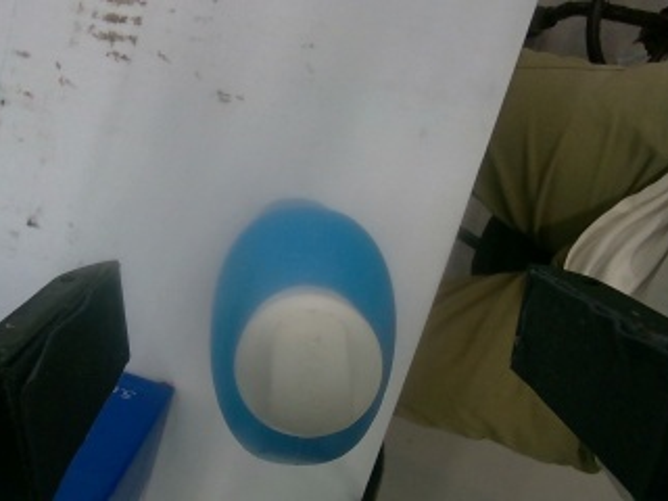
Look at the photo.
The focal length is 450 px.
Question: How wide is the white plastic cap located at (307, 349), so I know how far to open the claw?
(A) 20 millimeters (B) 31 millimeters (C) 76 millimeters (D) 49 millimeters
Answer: B

